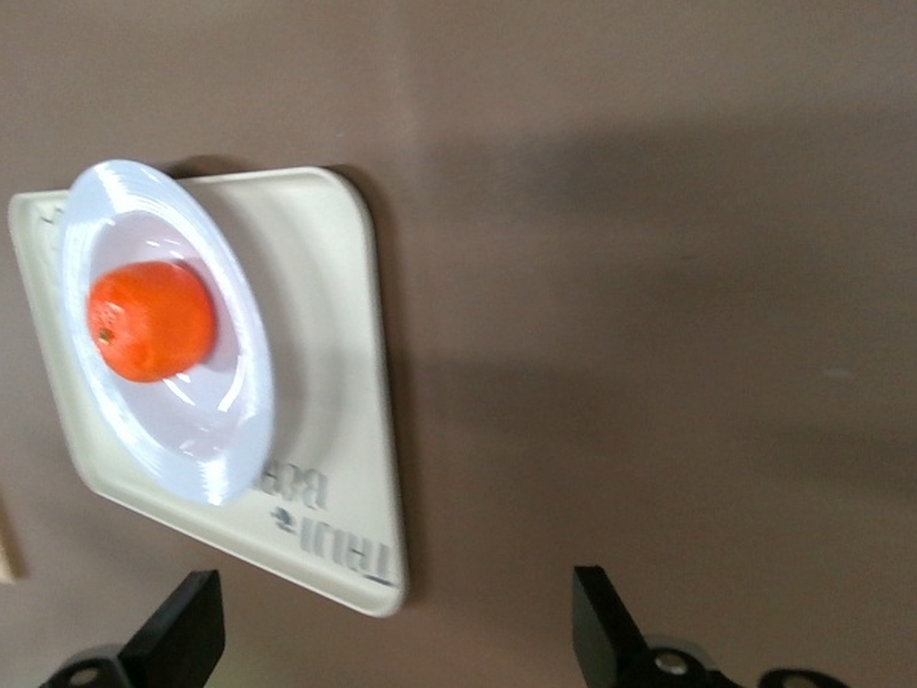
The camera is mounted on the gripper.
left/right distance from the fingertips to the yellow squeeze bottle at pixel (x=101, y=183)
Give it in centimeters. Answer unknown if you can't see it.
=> unknown
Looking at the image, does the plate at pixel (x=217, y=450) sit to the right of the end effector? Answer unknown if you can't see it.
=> No.
